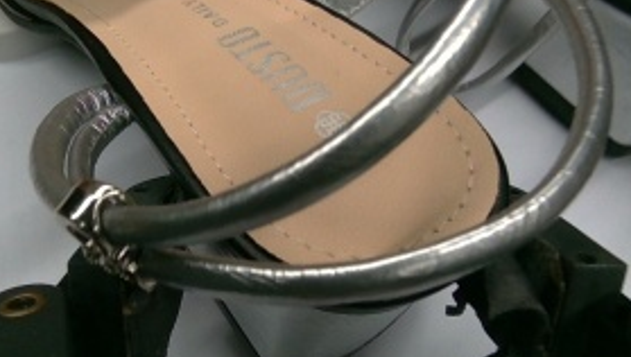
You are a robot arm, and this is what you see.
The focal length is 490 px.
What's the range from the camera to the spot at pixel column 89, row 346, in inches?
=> 2.6 in
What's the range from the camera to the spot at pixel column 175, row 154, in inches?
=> 3.0 in
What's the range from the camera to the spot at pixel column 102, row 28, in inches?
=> 3.7 in
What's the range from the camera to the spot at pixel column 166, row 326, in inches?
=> 3.0 in
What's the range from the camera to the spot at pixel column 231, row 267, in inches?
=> 2.2 in
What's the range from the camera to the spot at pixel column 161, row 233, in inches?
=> 2.1 in
